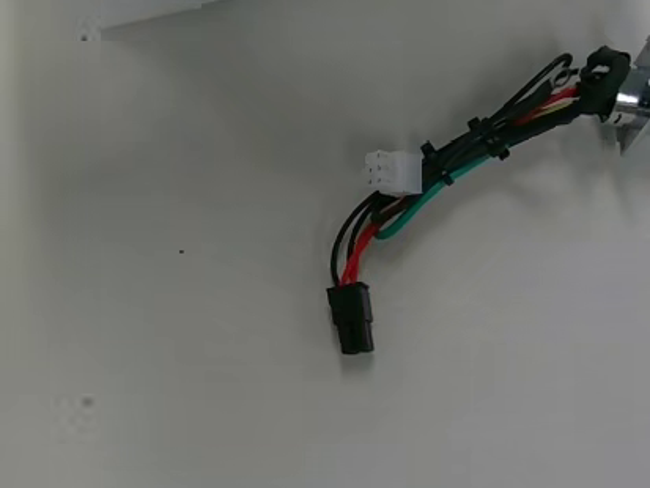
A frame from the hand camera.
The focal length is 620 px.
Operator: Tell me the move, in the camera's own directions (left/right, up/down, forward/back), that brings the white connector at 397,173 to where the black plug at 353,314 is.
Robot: left: 16 mm; down: 51 mm; forward: 11 mm
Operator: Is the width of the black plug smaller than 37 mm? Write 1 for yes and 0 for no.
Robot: 1
